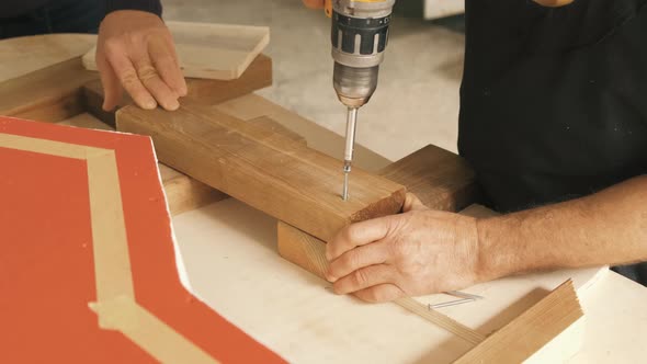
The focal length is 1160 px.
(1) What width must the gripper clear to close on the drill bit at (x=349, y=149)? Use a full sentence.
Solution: For the drill bit at (x=349, y=149), the width is 0.8 centimetres.
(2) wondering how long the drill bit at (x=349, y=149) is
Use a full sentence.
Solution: Judging from the image, the drill bit at (x=349, y=149) is about 9.1 centimetres long.
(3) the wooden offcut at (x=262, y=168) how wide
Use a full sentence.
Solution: The true width of the wooden offcut at (x=262, y=168) is 8.0 centimetres.
